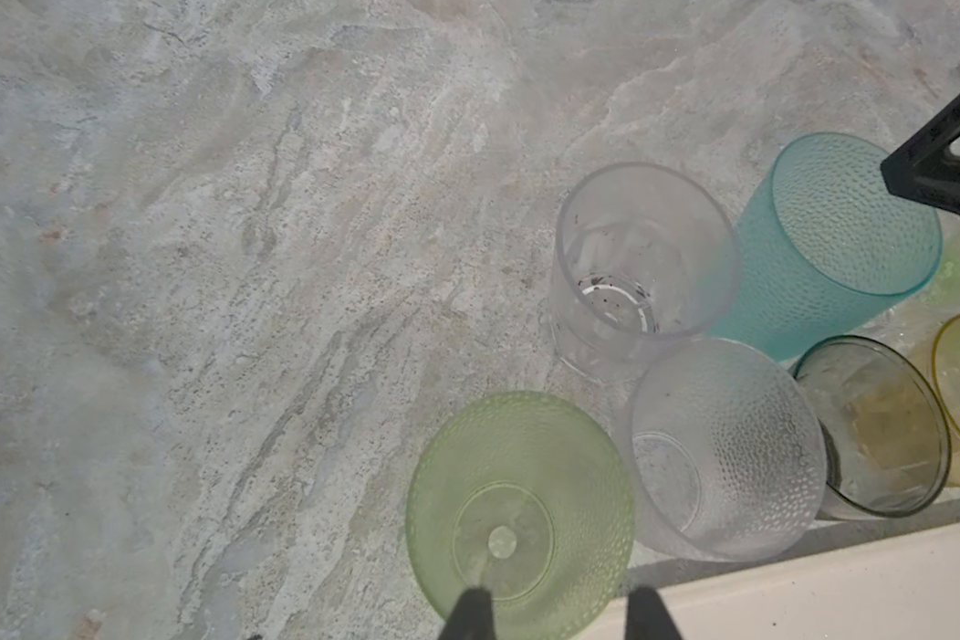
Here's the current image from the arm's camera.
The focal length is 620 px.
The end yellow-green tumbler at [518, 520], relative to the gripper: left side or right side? left
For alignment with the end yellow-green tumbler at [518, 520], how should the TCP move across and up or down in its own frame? left: 14 mm, down: 77 mm
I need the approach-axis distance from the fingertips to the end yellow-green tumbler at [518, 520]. 88 mm
